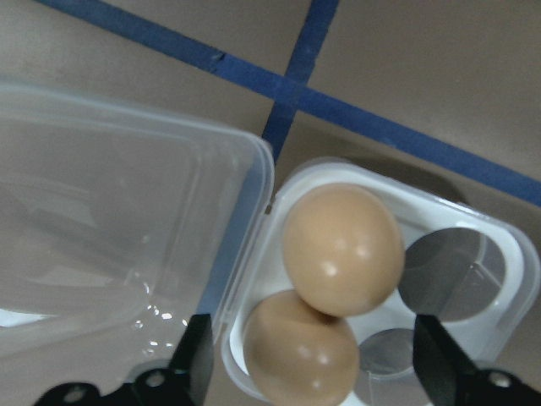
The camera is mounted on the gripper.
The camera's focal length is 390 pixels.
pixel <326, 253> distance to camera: 12.4 cm
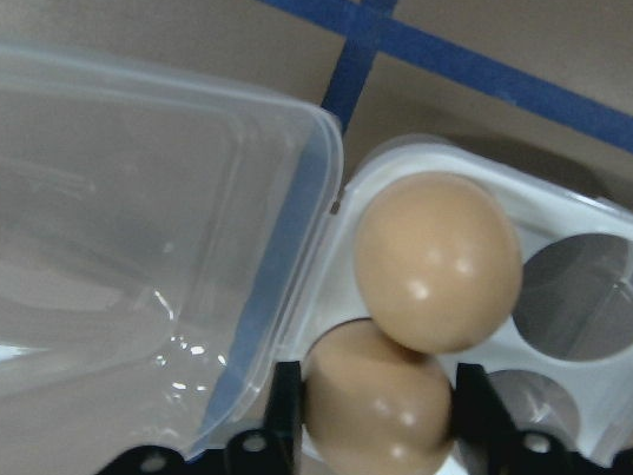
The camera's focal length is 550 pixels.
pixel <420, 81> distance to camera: 16.5 cm
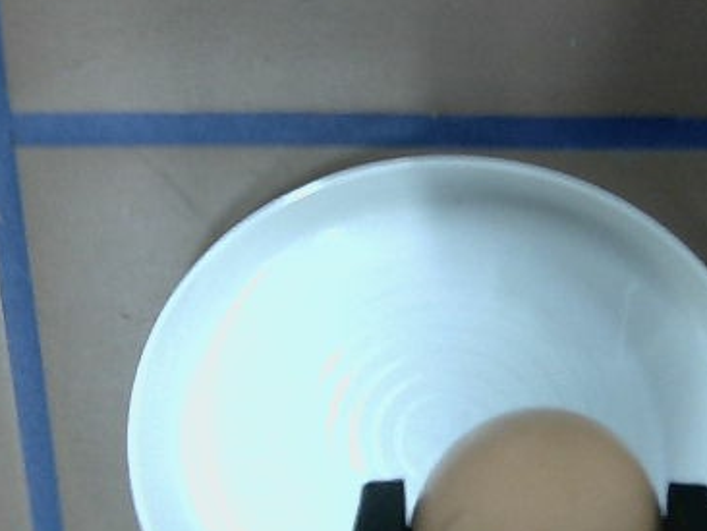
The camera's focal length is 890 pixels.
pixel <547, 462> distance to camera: 14.1 cm
